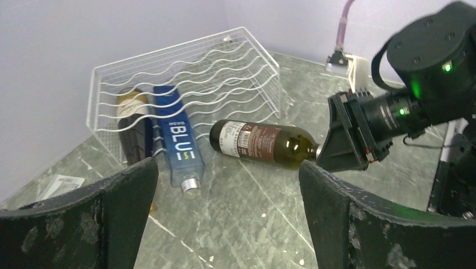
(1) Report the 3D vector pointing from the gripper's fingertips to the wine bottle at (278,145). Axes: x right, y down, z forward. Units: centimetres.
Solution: (7.3, -0.2, 24.2)
